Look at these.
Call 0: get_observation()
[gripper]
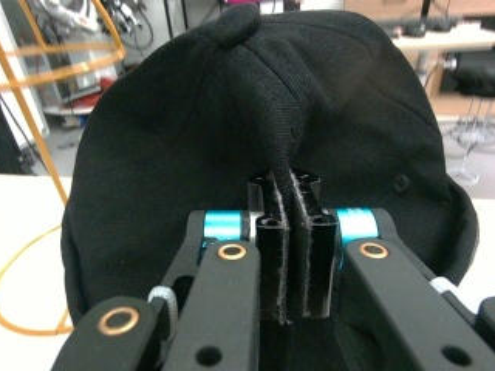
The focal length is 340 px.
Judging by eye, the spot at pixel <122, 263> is 0.149m from the camera.
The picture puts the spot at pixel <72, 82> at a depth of 2.714m.
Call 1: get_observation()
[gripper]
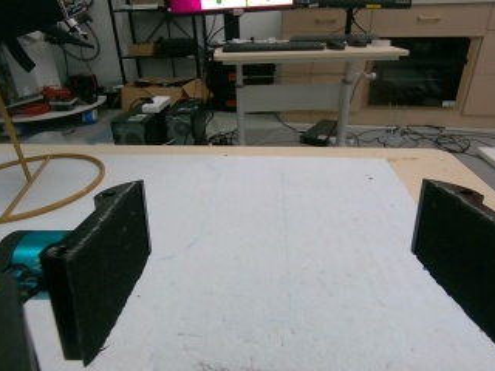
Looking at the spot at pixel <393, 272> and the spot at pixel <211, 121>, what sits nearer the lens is the spot at pixel <393, 272>.
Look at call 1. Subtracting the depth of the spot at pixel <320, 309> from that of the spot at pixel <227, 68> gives 2.576m.
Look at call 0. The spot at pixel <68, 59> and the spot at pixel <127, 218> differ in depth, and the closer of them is the spot at pixel <127, 218>.
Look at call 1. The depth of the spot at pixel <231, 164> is 0.407m.
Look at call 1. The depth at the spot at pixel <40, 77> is 2.692m.
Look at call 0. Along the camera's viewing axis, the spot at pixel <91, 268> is 0.152m out.
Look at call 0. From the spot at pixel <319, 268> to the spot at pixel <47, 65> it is 3.097m.
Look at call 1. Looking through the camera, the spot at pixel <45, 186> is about 0.364m away.
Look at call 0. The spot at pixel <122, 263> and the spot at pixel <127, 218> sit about 0.020m from each other.
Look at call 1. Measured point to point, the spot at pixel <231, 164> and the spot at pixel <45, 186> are 0.207m apart.
